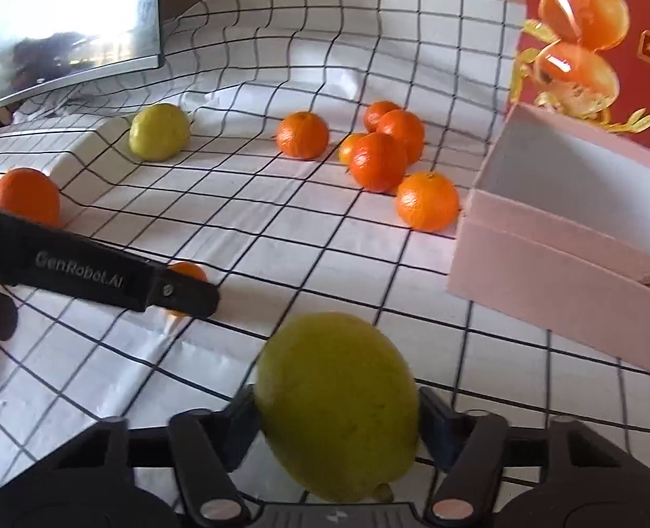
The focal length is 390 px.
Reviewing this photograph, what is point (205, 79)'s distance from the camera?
45.5cm

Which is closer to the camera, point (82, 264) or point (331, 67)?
point (82, 264)

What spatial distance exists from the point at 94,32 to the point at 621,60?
58.1 cm

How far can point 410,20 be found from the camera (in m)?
0.39

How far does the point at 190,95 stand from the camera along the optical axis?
0.45m

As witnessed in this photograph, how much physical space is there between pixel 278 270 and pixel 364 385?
0.473 feet

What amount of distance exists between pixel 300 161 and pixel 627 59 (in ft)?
1.04

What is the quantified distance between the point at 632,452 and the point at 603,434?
20 mm

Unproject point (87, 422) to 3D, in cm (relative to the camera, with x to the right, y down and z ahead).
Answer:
(-11.9, 7.6, 15.9)

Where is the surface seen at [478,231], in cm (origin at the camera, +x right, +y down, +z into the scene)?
(7.5, -1.7, 18.3)

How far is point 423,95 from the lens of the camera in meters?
0.38

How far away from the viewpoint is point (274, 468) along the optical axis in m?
0.14

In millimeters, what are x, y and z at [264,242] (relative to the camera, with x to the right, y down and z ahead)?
(-40, -15, 261)

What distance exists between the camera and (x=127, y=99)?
0.52 m

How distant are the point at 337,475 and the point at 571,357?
15.1 centimetres

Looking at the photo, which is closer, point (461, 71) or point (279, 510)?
point (279, 510)

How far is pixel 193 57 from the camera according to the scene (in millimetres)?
457

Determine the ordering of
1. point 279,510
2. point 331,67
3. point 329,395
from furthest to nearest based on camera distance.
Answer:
point 331,67
point 329,395
point 279,510

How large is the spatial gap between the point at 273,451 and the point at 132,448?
0.05 metres

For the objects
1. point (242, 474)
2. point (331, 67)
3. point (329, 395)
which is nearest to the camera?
point (329, 395)

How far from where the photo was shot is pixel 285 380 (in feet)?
0.35

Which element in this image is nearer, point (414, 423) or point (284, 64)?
point (414, 423)

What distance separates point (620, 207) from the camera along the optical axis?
285mm
